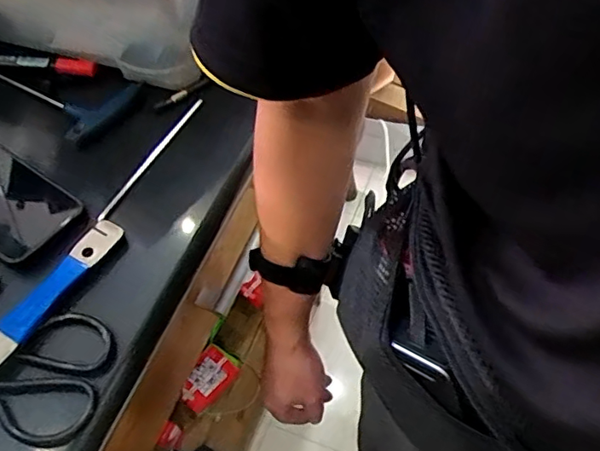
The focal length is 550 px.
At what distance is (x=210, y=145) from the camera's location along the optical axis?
525 mm

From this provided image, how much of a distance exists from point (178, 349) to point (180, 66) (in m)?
0.275

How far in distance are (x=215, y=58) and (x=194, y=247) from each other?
6.99 inches

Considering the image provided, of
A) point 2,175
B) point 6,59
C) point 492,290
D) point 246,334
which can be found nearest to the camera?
point 492,290

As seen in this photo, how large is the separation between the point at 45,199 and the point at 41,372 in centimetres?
40.8

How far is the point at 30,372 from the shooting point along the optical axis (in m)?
0.402

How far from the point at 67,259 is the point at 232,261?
19.5cm

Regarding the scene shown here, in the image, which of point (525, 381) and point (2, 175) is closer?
point (525, 381)

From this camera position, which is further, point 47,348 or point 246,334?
point 246,334

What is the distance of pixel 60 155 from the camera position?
490 mm

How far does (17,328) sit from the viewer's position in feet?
1.326

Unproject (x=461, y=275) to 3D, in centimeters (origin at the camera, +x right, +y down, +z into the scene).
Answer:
(8.1, 2.5, 27.8)

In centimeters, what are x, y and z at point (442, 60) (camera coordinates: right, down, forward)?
(5.8, -6.8, 22.6)

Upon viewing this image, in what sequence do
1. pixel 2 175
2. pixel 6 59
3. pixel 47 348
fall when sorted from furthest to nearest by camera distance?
pixel 2 175
pixel 6 59
pixel 47 348

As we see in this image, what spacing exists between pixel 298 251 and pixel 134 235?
139 mm

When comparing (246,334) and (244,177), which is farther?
(246,334)

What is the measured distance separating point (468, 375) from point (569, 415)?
4.9cm

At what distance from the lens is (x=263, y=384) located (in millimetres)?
1161

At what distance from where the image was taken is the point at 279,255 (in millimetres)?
475

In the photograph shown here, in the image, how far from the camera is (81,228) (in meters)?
0.464

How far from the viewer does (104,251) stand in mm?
444

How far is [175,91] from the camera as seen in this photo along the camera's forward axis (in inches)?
21.48

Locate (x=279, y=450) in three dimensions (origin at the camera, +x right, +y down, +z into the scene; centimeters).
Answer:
(-4.3, 48.8, 119.6)
